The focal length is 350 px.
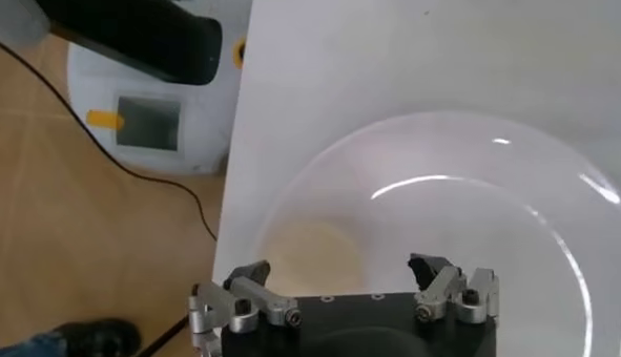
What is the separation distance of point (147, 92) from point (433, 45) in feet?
2.410

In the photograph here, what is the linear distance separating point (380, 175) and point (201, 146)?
2.132 ft

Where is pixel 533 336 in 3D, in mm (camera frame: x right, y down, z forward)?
(175, 124, 260)

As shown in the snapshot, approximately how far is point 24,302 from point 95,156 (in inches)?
19.30

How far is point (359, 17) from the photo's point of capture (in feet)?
1.007

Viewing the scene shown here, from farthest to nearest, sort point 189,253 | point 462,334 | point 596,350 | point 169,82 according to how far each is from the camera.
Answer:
point 189,253, point 169,82, point 596,350, point 462,334

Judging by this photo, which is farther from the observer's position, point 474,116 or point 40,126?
point 40,126

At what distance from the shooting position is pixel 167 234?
3.400 ft

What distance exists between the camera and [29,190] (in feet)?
3.598

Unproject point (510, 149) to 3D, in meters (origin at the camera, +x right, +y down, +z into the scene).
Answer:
(0.157, -0.023, 0.265)

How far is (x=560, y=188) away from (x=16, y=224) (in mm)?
1389

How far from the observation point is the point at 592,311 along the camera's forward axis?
256 millimetres

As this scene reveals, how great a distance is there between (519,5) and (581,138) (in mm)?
126

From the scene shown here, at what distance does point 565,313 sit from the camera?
25.8 centimetres

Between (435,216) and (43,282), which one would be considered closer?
(435,216)

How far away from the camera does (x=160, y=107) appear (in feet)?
2.741

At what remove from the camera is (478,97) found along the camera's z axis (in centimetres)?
29.0

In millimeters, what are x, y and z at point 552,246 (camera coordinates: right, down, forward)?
(191, 53, 264)

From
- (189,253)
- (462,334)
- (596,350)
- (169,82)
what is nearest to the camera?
(462,334)

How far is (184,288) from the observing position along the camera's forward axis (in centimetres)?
102.0

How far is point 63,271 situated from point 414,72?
1193 millimetres

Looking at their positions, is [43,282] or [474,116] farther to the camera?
[43,282]

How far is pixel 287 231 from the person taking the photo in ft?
0.899
